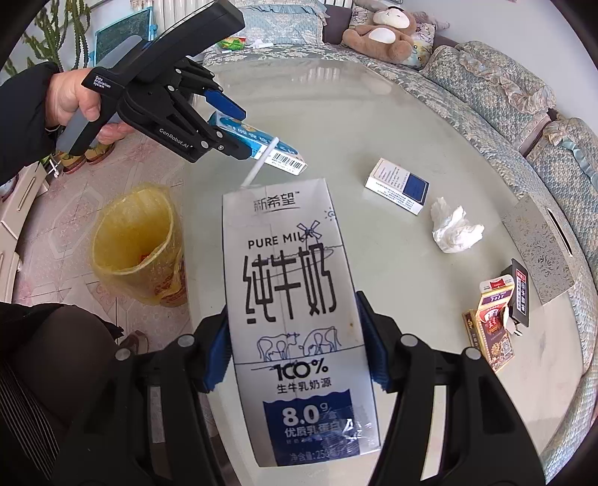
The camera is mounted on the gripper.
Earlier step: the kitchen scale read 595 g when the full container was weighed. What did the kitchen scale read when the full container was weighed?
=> The kitchen scale read 595 g.
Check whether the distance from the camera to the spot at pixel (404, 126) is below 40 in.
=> yes
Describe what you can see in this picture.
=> A gripper holds a carton of pure milk over a pale table with small boxes and a crumpled tissue on it, while a person's hand holds another black gripper at the upper left.
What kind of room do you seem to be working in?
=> It looks like a living room in a home, with a cushioned sofa and a tiled floor.
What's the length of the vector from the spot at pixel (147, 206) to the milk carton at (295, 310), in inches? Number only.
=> 24.7
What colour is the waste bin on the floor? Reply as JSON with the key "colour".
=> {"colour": "yellow"}
